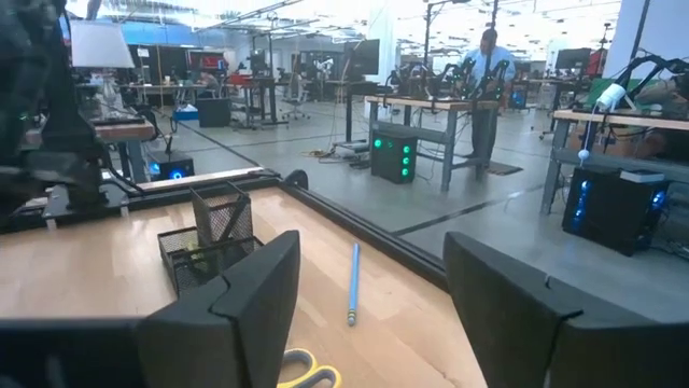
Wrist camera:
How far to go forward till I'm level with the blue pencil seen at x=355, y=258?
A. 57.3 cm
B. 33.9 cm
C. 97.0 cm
B. 33.9 cm

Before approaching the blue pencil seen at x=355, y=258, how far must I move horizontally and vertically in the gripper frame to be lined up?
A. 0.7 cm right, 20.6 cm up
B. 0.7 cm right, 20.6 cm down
B. 0.7 cm right, 20.6 cm down

